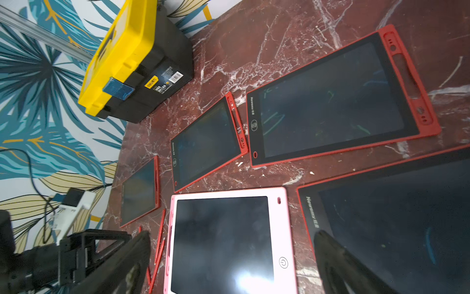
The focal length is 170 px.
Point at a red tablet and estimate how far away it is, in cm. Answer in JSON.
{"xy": [353, 101], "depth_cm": 22.1}
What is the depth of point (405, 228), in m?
0.168
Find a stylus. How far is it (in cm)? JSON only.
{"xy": [160, 252], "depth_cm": 38.5}
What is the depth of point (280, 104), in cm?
28.5
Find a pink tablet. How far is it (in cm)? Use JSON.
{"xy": [229, 249], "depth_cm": 28.1}
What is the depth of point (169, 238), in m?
0.379
